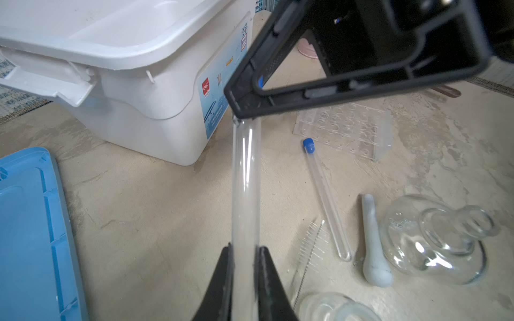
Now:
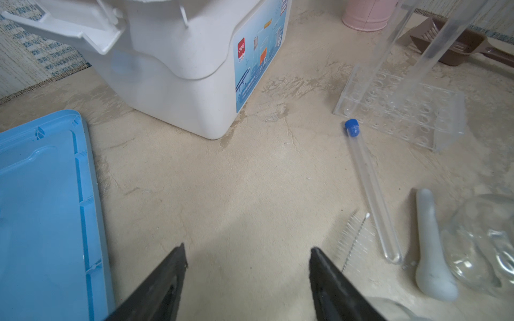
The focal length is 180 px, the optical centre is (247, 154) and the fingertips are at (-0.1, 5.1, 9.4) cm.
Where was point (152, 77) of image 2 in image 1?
[124, 116]
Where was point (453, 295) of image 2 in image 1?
[389, 281]
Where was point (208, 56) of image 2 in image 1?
[174, 100]
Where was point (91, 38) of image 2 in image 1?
[65, 93]
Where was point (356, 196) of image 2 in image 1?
[314, 206]
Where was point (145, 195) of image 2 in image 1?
[120, 227]
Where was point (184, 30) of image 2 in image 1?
[151, 84]
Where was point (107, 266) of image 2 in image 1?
[83, 303]
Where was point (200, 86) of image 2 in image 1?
[169, 123]
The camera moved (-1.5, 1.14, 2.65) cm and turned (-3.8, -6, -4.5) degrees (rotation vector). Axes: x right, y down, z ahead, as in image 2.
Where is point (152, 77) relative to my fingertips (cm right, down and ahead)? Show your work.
Match in image 1: (124, 116)
Lens distortion: small, but non-square pixels can throw off triangulation
Depth ≈ 18.7 cm
Right of the camera ≈ -9.8 cm
Down from the camera ≈ -7.5 cm
Offset = (right, down, depth) - fingertips = (-9.8, -7.5, 18.7) - (-0.1, 5.1, 9.4) = (-9.7, -12.6, 9.3) cm
Between the fingers? no
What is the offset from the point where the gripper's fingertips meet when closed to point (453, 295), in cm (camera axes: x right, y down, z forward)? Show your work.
Match in image 1: (389, 281)
Lens distortion: small
Corrected for the turn = (389, 281) rotated by (3.8, 6, 4.5) degrees = (404, 286)
Shift in x = 404 - 453 = -49 px
Pixels from centre = 404 - 247 = 157 px
Depth = (focal length · move right - pixels from centre · move ahead) / shift = (180 · (-1.5) - 157 · 2.65) / (-49) = (-270 - 416.05) / (-49) = -686.05 / (-49) = 14.0 cm
Right of the camera ≈ 16.1 cm
Down from the camera ≈ 10.2 cm
Offset = (right, down, depth) - fingertips = (16.1, 10.2, 14.0) - (-0.1, 5.1, 9.4) = (16.2, 5.1, 4.6) cm
Between the fingers? no
